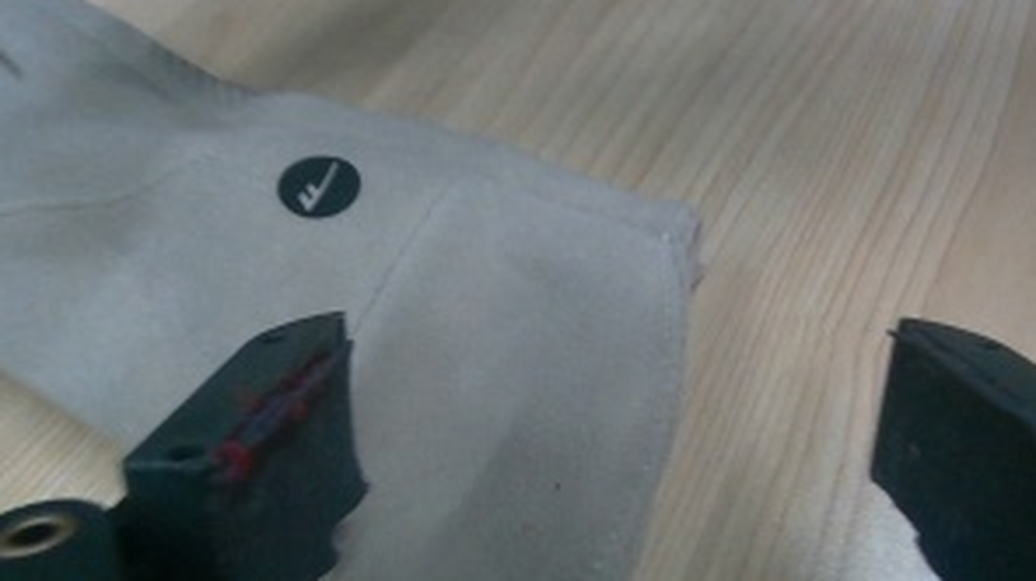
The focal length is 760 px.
<question>Suppose the glove is dragged straight away from the round dark logo. Which way does it move in the camera's view, left or right?</question>
<answer>Left</answer>
<question>Which way does the glove slide in the picture if it's pulled toward the round dark logo, left or right?</question>
<answer>Right</answer>
